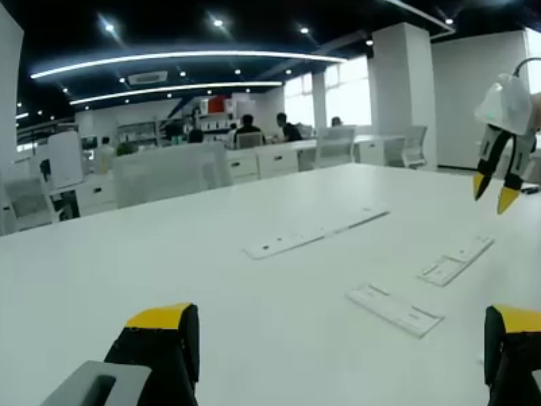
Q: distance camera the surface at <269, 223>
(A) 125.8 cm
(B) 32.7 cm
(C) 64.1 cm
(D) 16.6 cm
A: C
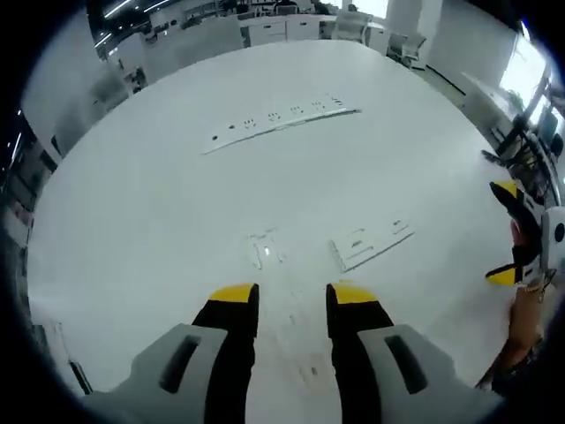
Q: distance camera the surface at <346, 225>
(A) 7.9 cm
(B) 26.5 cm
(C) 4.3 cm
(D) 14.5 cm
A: D
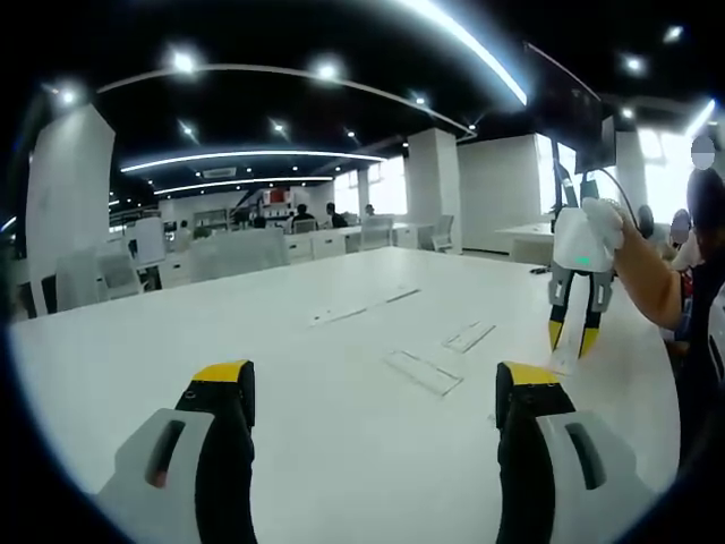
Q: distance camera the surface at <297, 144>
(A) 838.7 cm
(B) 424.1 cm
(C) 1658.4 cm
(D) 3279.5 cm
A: B
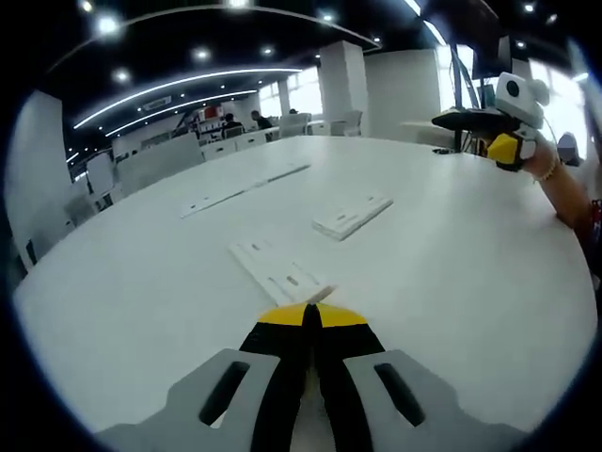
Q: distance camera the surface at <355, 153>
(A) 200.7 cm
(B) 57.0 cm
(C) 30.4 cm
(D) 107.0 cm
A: B
